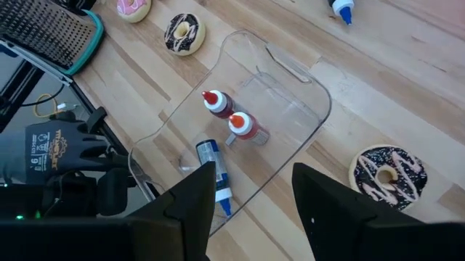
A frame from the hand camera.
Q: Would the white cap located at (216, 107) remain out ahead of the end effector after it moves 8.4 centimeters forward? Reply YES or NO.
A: YES
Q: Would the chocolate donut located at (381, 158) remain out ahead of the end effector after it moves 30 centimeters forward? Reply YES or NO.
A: NO
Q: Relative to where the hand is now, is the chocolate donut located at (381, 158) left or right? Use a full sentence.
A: Measured against the claw, the chocolate donut located at (381, 158) lies right.
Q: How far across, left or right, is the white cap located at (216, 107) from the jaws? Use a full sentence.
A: The left/right gap between the gripper fingers and the white cap located at (216, 107) measures 3 centimeters to the left.
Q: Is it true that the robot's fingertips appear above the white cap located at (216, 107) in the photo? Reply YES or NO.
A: NO.
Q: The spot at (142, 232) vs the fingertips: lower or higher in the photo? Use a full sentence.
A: In the photo, the spot at (142, 232) appears lower than the fingertips.
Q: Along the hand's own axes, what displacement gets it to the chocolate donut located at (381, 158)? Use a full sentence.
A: The TCP reaches the chocolate donut located at (381, 158) after a tool-frame translation of 18 centimeters to the right, 8 centimeters down and 17 centimeters forward.
